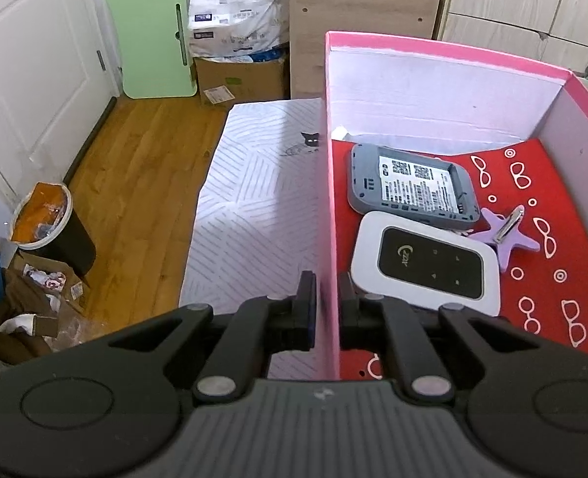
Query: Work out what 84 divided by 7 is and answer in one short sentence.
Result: 84 divided by 7 is 12.
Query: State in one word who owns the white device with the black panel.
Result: Unknown
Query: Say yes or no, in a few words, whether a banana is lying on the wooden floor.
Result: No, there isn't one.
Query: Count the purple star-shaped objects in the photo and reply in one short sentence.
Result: There is one purple star-shaped object.
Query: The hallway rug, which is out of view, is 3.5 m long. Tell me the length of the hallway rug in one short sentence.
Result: The hallway rug is 3.5 m long.
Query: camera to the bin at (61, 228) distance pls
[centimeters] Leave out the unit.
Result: 84.9
